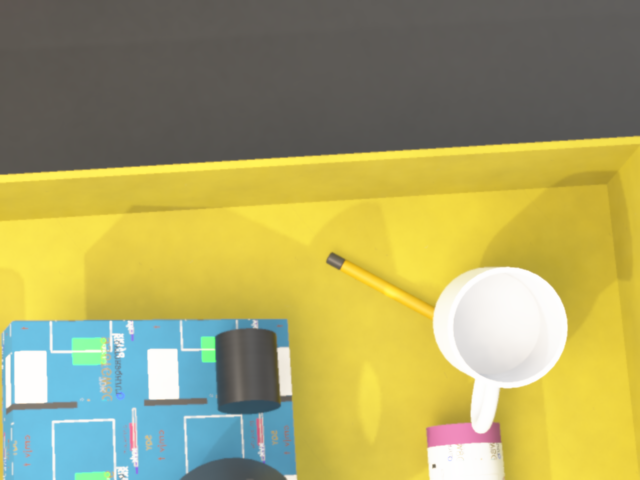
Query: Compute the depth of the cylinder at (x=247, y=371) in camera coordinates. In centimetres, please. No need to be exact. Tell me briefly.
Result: 91 cm.
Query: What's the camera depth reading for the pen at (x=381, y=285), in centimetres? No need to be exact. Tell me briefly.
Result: Looks like 102 cm.
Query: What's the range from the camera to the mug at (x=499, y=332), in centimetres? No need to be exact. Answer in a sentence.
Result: It's roughly 98 cm from the lens.
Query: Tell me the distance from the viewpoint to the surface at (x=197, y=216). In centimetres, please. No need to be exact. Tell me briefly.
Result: Roughly 105 cm from the viewpoint.
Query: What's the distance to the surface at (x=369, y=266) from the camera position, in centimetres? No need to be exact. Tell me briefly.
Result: Estimated at 104 cm.
